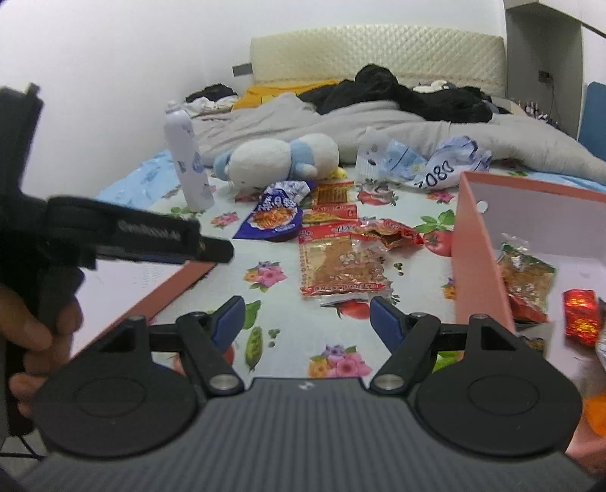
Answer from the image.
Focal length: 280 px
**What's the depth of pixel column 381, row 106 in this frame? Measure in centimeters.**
79.3 cm.

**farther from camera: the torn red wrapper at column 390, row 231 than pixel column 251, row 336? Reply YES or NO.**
YES.

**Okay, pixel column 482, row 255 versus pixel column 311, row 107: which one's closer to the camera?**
Pixel column 482, row 255.

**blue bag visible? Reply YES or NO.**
YES.

